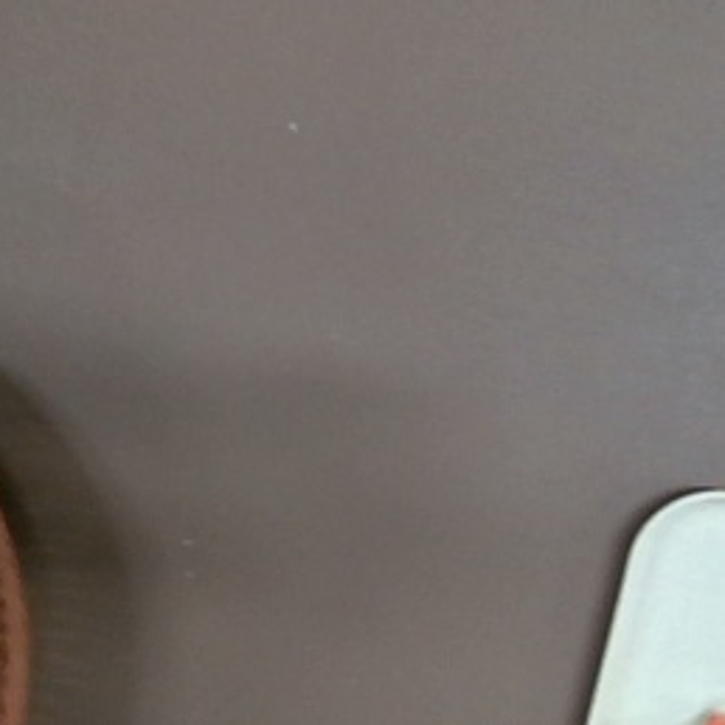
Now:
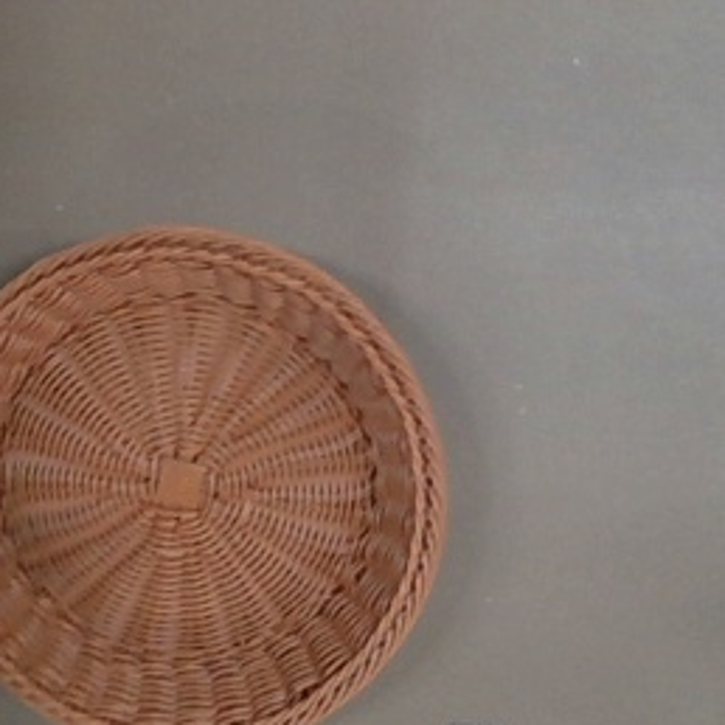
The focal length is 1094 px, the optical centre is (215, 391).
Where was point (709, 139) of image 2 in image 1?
[461, 246]
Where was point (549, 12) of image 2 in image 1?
[265, 60]
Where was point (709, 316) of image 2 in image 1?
[442, 484]
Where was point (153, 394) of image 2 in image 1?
out of view
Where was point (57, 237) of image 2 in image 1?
out of view
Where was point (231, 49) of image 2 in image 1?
out of view
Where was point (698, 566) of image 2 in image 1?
out of view
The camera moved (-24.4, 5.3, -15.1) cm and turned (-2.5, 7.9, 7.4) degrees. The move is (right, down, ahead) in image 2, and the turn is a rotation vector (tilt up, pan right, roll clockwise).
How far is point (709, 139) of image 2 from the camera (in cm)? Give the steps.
In image 1: (461, 246)
Lens distortion: small
With the camera's turn undone = (461, 246) rotated by (2.5, -7.9, -7.4) degrees = (285, 180)
Disparity in x = 285 − 709 = -424 px
Pixels from centre = 285 − 215 = 70 px
Depth = (focal length × move right − pixels from centre × move ahead) / disparity = (1094 × (-24.4) − 70 × (-15.1)) / (-424) = (-26693.6 − (-1057)) / (-424) = -25636.6 / (-424) = 60.5 cm
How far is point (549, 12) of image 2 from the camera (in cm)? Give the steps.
In image 1: (265, 60)
Lens distortion: small
With the camera's turn undone = (265, 60) rotated by (2.5, -7.9, -7.4) degrees = (67, 11)
Disparity in x = 67 − 549 = -482 px
Pixels from centre = 67 − 215 = -148 px
Depth = (focal length × move right − pixels from centre × move ahead) / disparity = (1094 × (-24.4) − (-148) × (-15.1)) / (-482) = (-26693.6 − 2234.8) / (-482) = -28928.4 / (-482) = 60.0 cm
